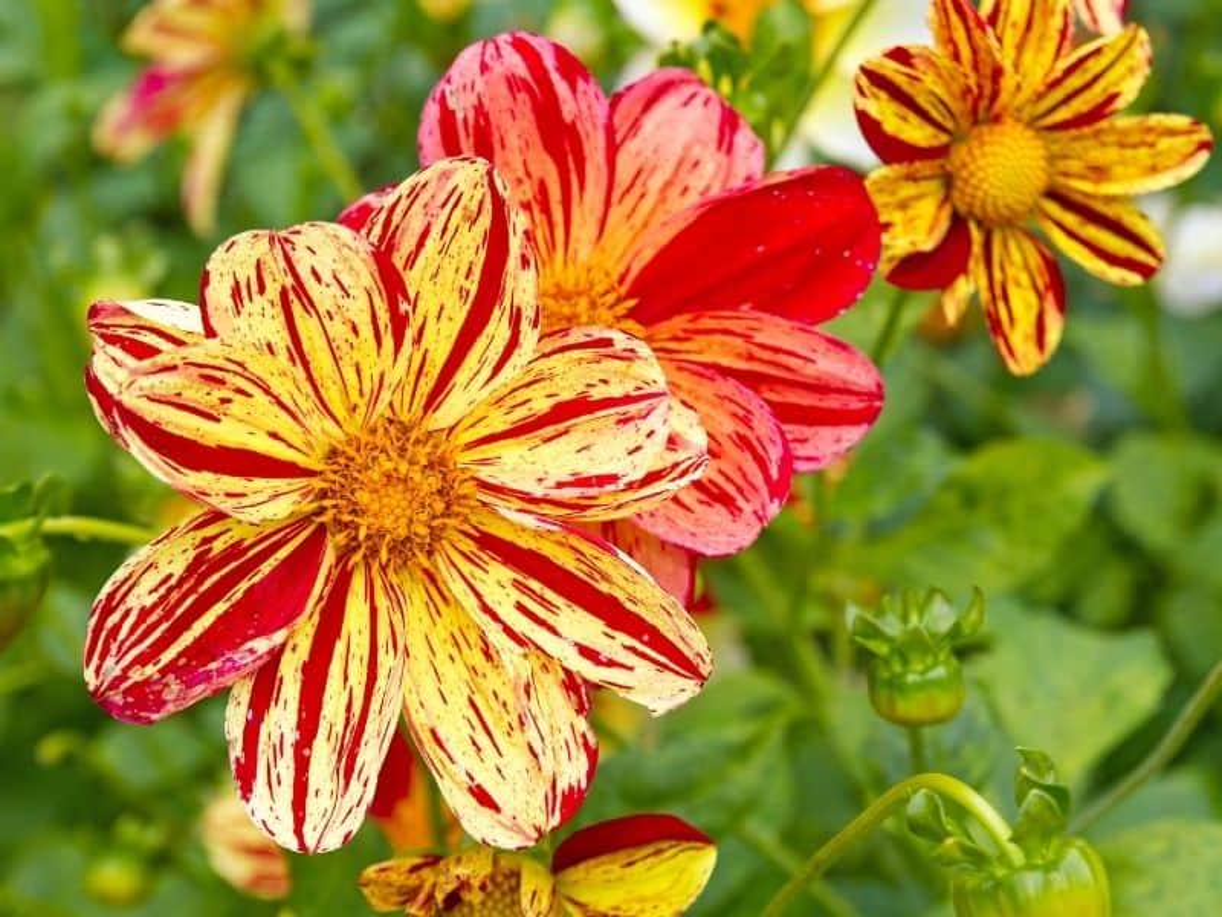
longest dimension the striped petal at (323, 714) Probably 3.6 cm.
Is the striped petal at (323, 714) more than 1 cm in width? yes
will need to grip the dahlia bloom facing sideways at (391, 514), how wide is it 7.9 cm, roughly.
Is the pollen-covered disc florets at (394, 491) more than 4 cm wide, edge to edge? no
